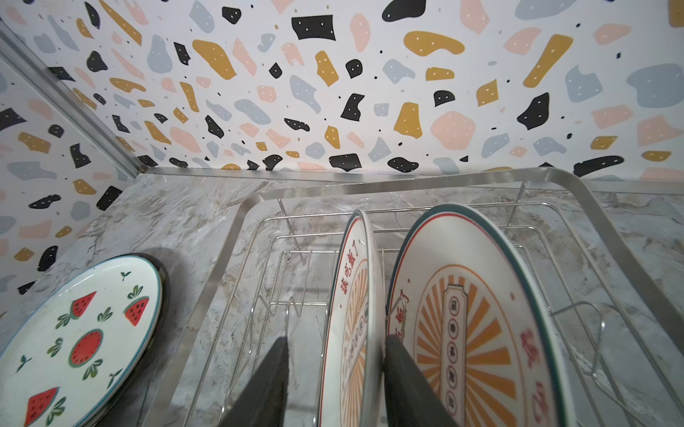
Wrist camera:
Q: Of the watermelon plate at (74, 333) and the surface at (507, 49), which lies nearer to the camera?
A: surface at (507, 49)
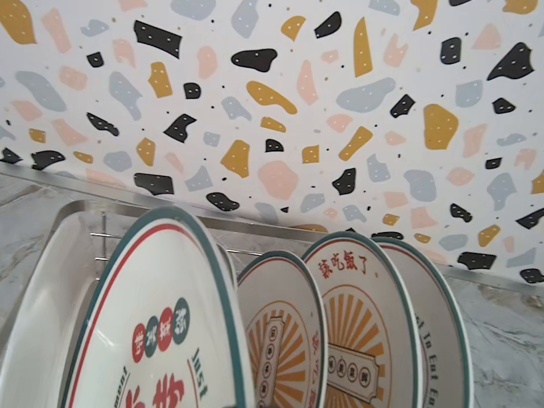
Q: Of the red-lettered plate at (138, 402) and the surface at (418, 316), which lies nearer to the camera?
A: red-lettered plate at (138, 402)
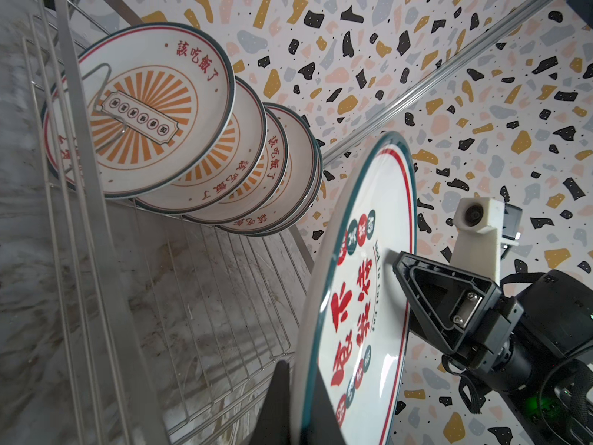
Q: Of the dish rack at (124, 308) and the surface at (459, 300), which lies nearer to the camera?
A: dish rack at (124, 308)
